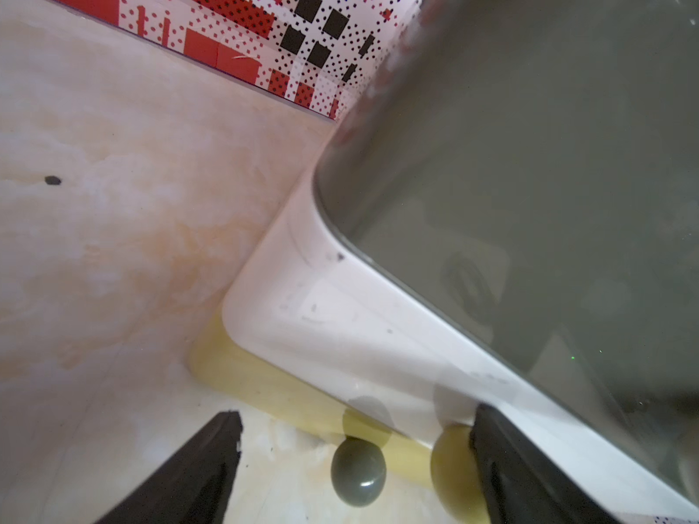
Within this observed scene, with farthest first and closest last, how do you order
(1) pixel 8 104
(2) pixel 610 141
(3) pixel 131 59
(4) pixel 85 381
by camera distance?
(3) pixel 131 59 → (1) pixel 8 104 → (4) pixel 85 381 → (2) pixel 610 141

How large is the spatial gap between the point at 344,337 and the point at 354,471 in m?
0.10

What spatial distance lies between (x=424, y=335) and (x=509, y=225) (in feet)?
0.11

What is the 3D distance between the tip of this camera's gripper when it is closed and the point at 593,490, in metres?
0.10

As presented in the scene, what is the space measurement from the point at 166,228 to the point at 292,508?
0.17 metres

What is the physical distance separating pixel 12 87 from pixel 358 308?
0.24m

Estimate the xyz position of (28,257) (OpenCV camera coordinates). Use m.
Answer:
(-0.152, -0.002, 0.143)

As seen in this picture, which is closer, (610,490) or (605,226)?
(605,226)

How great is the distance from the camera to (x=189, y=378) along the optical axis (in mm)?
158

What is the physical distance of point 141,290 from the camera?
0.536ft

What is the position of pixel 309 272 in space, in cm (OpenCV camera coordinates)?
(-0.8, 0.2, 6.4)

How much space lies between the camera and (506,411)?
3.34 inches

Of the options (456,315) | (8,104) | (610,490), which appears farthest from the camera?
(8,104)

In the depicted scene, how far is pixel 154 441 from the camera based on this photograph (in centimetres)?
14.1

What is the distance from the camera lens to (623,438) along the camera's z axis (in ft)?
0.25

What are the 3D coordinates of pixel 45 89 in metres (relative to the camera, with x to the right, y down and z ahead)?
(-0.181, -0.096, 0.178)

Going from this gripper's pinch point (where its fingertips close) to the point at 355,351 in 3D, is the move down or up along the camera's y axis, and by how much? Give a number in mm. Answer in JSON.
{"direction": "up", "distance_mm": 26}

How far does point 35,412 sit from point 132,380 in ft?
0.11

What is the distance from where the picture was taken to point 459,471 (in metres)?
0.09

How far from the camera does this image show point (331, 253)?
0.06 meters

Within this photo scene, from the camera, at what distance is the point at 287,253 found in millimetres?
65

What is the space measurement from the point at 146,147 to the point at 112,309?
10.5cm

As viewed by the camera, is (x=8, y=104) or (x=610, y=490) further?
(x=8, y=104)

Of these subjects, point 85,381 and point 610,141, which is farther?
point 85,381

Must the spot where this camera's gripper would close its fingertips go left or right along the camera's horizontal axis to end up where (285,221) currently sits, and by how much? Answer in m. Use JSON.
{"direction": "left", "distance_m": 0.017}

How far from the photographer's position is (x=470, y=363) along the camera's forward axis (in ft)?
0.23

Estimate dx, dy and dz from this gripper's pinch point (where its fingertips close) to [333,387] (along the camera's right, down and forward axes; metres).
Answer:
(-0.008, -0.007, 0.011)
